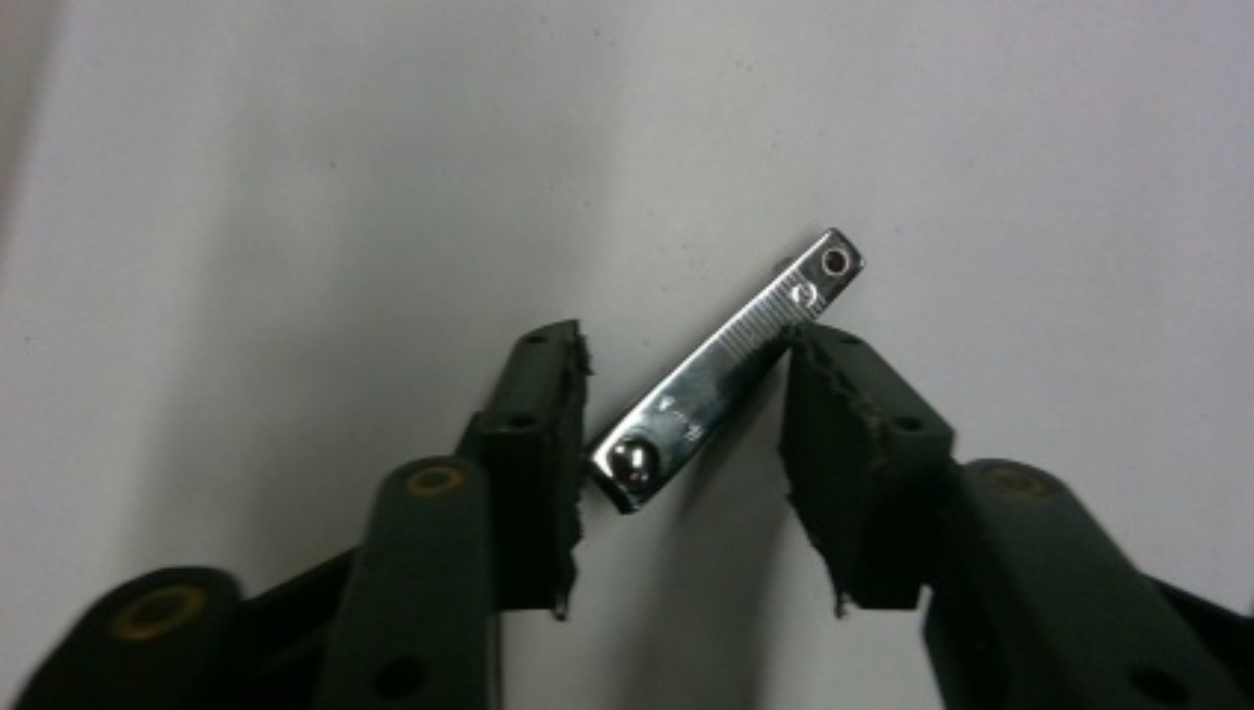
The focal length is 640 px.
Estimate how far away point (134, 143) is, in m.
0.114
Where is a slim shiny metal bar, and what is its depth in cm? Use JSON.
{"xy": [646, 448], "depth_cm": 10.1}
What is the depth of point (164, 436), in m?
0.110
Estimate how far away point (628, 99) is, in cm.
11.4
